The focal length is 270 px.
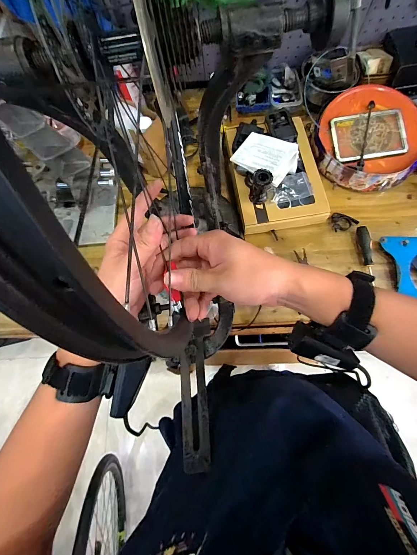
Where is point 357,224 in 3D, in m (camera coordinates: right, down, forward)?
(0.400, -0.148, 0.700)

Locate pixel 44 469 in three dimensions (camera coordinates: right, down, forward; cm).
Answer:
(-15.3, 17.7, 28.7)

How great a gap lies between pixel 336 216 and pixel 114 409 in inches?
26.08

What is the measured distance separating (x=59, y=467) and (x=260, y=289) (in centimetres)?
26.3

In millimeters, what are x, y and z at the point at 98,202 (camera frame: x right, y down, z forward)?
(-322, -230, 801)

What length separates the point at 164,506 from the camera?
0.917ft

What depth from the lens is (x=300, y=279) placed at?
0.814 ft

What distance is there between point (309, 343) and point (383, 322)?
75 mm

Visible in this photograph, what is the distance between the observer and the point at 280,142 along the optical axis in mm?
659

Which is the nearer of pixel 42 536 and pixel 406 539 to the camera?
pixel 406 539

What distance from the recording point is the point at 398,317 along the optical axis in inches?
9.76

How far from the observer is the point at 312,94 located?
2.464 ft

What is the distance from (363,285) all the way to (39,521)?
0.37 meters

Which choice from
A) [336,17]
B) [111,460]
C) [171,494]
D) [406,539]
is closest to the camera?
[406,539]

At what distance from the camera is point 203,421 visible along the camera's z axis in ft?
1.03

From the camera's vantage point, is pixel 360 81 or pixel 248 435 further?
pixel 360 81

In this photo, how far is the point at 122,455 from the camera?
1396 millimetres

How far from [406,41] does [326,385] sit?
921 mm

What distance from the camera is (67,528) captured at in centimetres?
118.5

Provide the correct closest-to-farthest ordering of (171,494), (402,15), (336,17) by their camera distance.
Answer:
(336,17), (171,494), (402,15)

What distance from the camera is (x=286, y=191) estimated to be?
2.231 feet

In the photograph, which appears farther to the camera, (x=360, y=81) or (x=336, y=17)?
(x=360, y=81)

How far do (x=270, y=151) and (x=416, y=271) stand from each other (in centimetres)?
47.1
